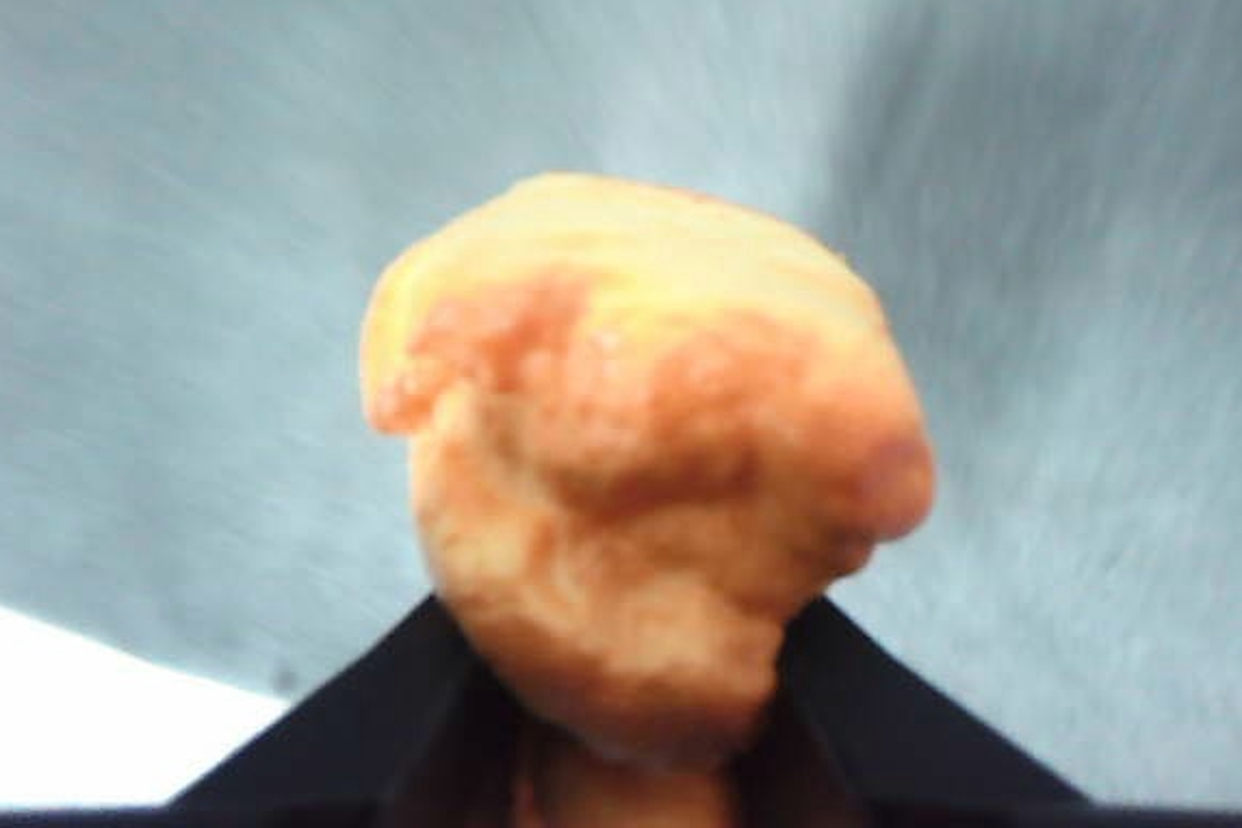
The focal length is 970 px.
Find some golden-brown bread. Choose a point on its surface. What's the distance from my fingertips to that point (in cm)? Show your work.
Where the fingertips would meet: at (627, 539), depth: about 12.3 cm
Golden-brown bread: at (653, 395), depth: about 7.3 cm
Ahead = object depth - fingertip depth = 7.3 - 12.3 = -5.0 cm
Right of the fingertips: about 0.2 cm
Down from the fingertips: about -2.3 cm
Total distance = sqrt(ahead^2 + right^2 + down^2) = sqrt((-5.0)^2 + 0.2^2 + (-2.3)^2) = 5.5 cm
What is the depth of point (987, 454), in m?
0.21
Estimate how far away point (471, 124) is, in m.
0.23
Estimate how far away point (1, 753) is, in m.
0.28
